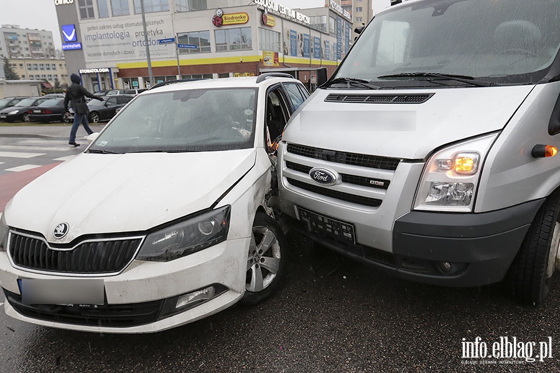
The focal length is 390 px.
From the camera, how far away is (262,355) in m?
2.38

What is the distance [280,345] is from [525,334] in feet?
5.07

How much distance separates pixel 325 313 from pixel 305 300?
0.70 feet

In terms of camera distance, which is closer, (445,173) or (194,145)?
(445,173)

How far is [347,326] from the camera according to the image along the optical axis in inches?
103

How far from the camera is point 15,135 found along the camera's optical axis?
14.5m

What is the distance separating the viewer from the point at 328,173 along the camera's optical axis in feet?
8.66

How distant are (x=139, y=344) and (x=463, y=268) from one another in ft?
6.87

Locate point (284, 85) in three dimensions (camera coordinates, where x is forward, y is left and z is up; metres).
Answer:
(4.62, -0.06, 1.21)

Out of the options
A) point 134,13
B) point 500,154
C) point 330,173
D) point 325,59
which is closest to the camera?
point 500,154

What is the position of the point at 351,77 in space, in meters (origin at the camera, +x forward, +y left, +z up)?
(3.49, -0.64, 0.98)

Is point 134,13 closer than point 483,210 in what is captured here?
No

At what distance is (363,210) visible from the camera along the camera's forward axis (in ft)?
8.10

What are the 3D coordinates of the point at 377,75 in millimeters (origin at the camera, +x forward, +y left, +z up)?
(3246, -817, 932)

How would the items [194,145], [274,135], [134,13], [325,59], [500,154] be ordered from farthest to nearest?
[325,59]
[134,13]
[274,135]
[194,145]
[500,154]

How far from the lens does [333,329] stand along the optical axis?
102 inches

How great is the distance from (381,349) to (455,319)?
0.63 m

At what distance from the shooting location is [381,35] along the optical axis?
3.68m

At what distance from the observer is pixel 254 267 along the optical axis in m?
2.77

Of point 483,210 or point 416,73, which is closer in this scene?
point 483,210

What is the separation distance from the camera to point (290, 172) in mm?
3049

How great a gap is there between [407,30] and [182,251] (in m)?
2.69

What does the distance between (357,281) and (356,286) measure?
0.08m
